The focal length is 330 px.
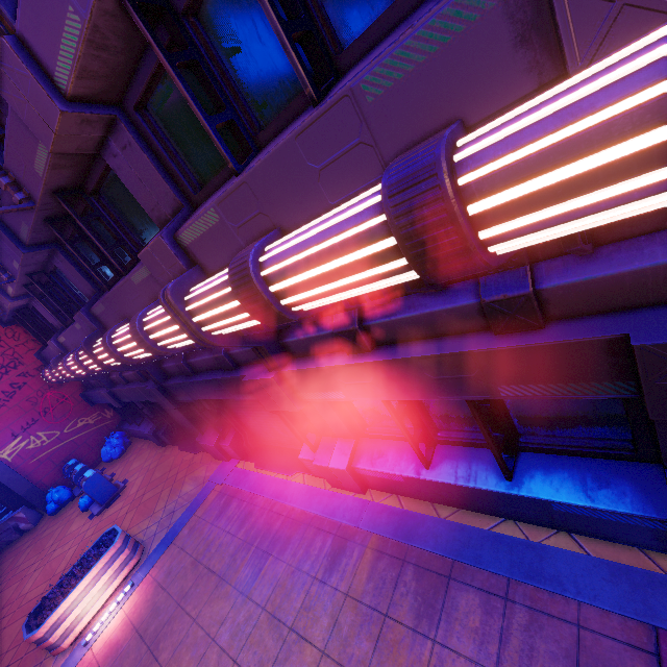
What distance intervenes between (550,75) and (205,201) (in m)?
3.72

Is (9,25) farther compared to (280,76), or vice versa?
(9,25)

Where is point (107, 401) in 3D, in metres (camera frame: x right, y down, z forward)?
(-9.19, 2.78, 13.58)

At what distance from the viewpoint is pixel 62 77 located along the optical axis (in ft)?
11.4

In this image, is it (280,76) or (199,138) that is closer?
(280,76)

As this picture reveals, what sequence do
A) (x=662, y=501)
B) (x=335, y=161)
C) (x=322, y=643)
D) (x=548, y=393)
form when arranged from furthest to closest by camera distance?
(x=322, y=643)
(x=662, y=501)
(x=548, y=393)
(x=335, y=161)

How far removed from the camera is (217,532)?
24.7 feet

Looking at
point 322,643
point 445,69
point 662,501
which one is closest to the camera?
point 445,69

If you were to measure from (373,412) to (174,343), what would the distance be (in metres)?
3.47

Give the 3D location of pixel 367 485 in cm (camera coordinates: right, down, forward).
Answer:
(63, 282, 620)

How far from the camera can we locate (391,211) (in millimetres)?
1981

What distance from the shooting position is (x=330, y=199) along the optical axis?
2.84m

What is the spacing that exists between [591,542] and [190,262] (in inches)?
237

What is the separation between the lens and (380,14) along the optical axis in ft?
8.14

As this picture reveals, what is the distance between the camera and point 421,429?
198 inches

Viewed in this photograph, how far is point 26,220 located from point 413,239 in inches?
300

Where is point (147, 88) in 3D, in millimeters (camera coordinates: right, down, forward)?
(-2112, -2787, 3787)

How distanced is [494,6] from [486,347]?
2.31 meters

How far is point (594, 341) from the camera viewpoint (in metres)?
2.51

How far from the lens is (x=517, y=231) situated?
1.83 meters

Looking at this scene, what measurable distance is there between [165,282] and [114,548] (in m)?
6.95

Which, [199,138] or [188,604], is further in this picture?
[188,604]

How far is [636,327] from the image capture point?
236 centimetres
